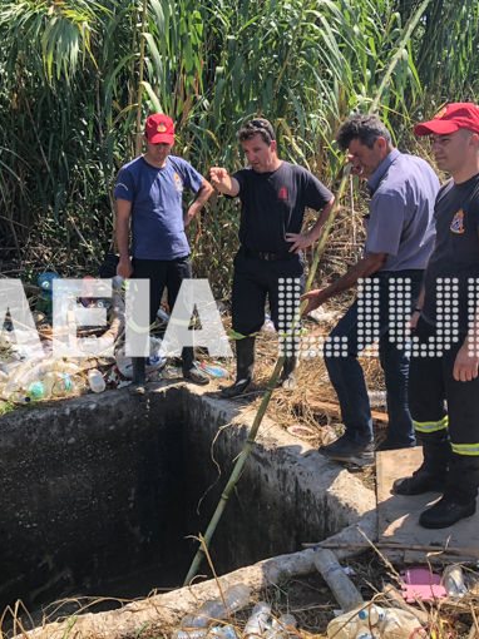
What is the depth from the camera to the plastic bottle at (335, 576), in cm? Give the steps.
Edge pixels: (318, 549), (355, 608)
True size across the view ~ 23.9 cm
Size in pixels = sqrt((355 - 318)**2 + (608 - 549)**2) = 70 px
Focal length ~ 750 px
Distance from the camera = focal length * true size / size in pixels = 750 * 23.9 / 70 = 256.1 cm
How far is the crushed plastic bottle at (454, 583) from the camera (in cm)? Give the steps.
Edge pixels: (454, 564), (454, 598)
True size across the view ~ 11.0 cm
Size in pixels = 598 - 564 = 34 px
Distance from the camera = focal length * true size / size in pixels = 750 * 11.0 / 34 = 242.6 cm
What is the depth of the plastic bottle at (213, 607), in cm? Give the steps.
Edge pixels: (187, 628), (250, 587)
True size across the view ~ 24.8 cm
Size in pixels = sqrt((250 - 187)**2 + (628 - 587)**2) = 75 px
Distance from the camera = focal length * true size / size in pixels = 750 * 24.8 / 75 = 248.0 cm
